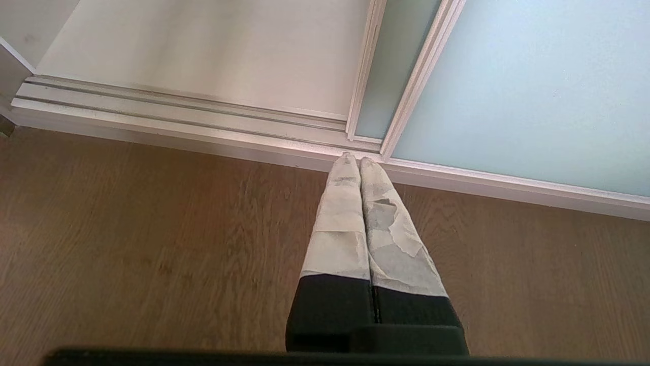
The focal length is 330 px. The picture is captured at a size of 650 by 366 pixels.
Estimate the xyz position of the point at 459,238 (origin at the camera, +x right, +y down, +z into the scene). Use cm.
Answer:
(28.8, 11.5, 70.9)

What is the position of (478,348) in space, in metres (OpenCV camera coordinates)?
(0.289, 0.311, 0.617)

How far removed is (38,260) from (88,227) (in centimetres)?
10.0

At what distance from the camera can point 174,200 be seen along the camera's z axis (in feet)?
2.268

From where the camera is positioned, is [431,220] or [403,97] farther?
[431,220]

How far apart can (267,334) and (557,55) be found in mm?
630

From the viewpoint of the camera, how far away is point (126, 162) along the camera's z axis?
2.351 feet

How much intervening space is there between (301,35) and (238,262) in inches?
21.60

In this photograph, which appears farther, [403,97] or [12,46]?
[12,46]

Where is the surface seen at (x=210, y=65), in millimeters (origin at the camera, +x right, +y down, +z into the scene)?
(-267, -274, 743)

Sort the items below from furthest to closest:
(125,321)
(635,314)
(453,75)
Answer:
(635,314) → (125,321) → (453,75)

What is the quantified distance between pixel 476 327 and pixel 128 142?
84.5 centimetres

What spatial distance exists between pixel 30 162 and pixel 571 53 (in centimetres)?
99.9

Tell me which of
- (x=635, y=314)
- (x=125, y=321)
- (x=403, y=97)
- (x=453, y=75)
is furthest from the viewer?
(x=635, y=314)

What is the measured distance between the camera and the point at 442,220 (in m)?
0.721

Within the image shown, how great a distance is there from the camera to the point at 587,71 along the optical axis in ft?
1.379

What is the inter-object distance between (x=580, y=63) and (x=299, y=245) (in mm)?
535

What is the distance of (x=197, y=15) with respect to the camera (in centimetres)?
79.4

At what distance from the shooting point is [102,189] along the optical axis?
27.09 inches

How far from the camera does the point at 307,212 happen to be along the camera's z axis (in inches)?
27.57

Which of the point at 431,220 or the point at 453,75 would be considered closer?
the point at 453,75

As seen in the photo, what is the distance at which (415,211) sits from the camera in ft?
2.369

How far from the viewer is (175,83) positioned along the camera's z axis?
2.363ft
